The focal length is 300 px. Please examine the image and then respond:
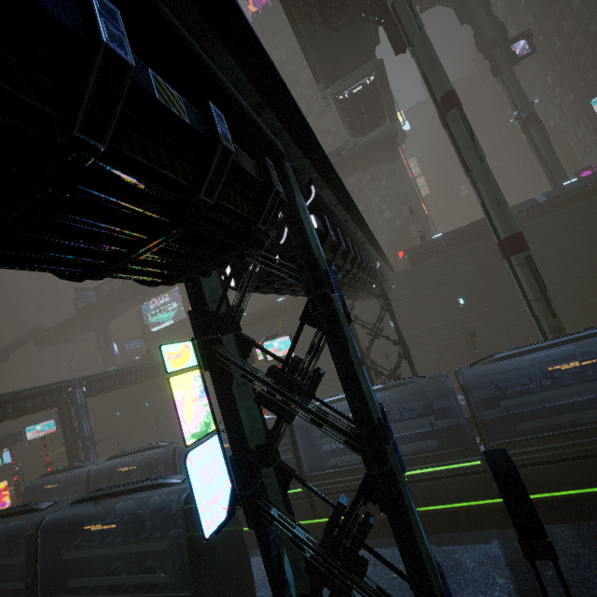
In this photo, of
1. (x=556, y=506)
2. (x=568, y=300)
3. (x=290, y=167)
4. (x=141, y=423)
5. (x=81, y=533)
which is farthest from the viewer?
(x=141, y=423)

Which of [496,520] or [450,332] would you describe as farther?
[450,332]

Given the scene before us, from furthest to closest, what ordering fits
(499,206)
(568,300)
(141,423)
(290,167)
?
(141,423) > (568,300) > (499,206) > (290,167)

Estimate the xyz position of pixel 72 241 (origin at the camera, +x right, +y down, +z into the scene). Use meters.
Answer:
(-2.40, -0.61, 3.16)

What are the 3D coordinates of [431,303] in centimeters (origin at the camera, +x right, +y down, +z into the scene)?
(1309, 51, 2939)

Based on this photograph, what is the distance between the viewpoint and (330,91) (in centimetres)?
2816

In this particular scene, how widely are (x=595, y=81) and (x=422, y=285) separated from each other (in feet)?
157

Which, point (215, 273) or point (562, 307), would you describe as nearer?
point (215, 273)

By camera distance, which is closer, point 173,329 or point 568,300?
point 568,300

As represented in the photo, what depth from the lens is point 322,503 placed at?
14.7 meters

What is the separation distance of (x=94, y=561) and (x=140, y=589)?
4.71 metres

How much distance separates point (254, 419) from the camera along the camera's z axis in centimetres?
654

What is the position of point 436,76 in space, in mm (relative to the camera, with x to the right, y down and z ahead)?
(8038, -12942, 17438)

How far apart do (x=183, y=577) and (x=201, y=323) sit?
10.3 m

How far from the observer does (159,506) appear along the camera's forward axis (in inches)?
470

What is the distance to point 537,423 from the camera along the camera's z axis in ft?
38.5

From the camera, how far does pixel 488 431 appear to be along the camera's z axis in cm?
1434

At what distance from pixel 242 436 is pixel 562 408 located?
15.0 meters

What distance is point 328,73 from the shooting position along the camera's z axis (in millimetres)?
25469

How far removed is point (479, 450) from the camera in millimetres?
14938

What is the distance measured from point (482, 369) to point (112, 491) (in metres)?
28.3

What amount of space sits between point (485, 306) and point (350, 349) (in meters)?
27.8

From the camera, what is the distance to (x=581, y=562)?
958 cm
